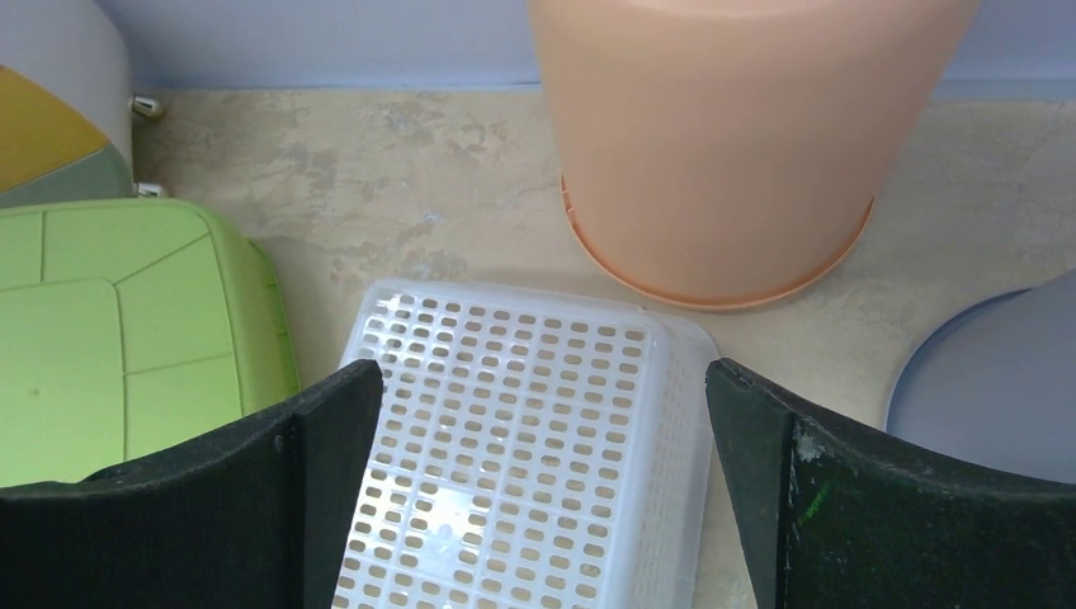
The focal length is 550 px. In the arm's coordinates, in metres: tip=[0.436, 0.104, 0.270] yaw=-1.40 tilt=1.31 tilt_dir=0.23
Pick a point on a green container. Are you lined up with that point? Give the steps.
Green container: at (147, 343)
Where the gripper would land if it went straight down: (605, 456)
Error right in the picture ≈ -0.333 m
Error up in the picture ≈ 0.092 m
Picture right, in the arm's axes = (cos(yaw), sin(yaw)) = (cos(-1.40), sin(-1.40)) = (0.170, -0.985)
Picture up, in the arm's axes = (-sin(yaw), cos(yaw)) = (0.985, 0.170)
Move = error right × picture right + error up × picture up = -0.333 × (0.170, -0.985) + 0.092 × (0.985, 0.170) = (0.034, 0.344) m
Target = tip + move = (0.436, 0.104) + (0.034, 0.344) = (0.470, 0.448) m
Distance to move = √(0.034² + 0.344²) = 0.346 m
Lined up (within 0.02 m)? 0.346 ≥ 0.02, so no
